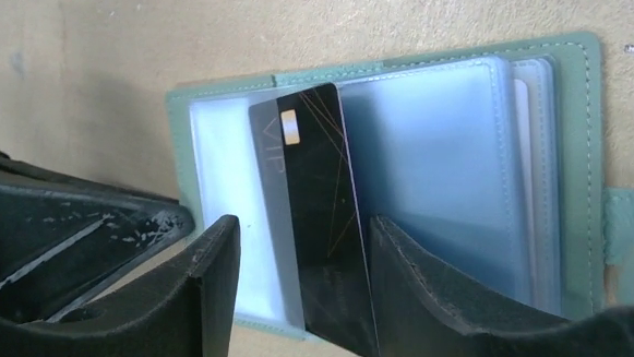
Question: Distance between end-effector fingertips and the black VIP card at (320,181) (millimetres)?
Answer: 15

